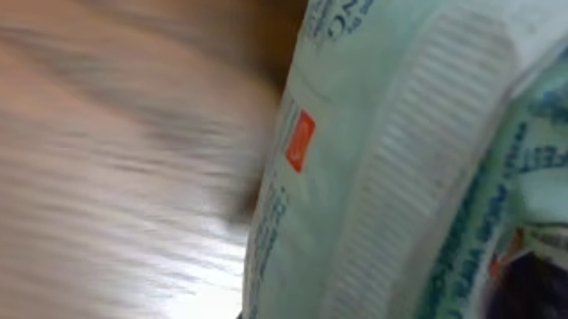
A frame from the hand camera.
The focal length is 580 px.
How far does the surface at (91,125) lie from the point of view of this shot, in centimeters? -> 12.6 centimeters
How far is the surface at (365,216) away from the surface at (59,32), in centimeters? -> 8.5 centimeters
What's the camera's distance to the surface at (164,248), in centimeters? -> 13.5 centimeters
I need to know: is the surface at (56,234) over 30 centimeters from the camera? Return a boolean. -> False
